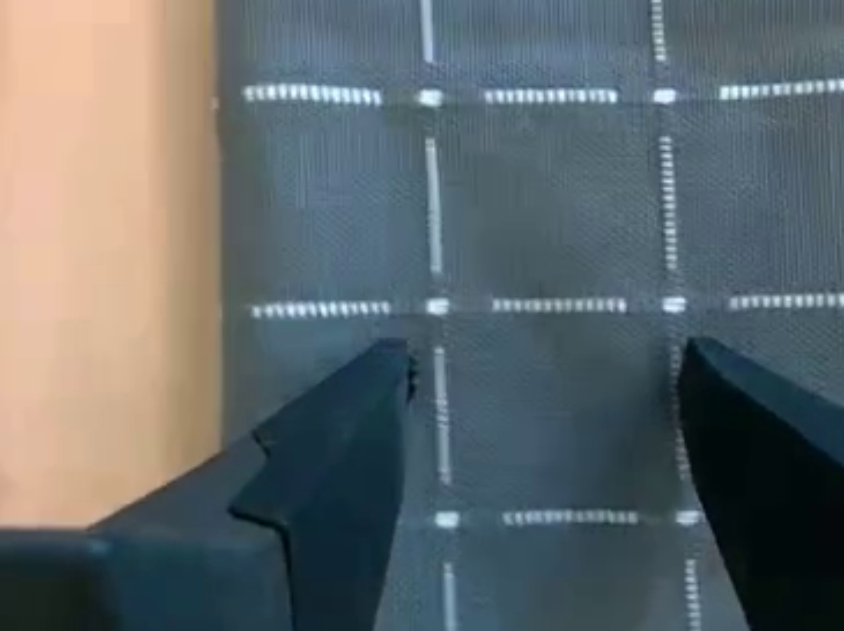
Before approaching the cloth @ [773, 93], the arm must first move 1.2 inches right and 1.5 inches up.
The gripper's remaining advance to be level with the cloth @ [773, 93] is 0.7 inches.
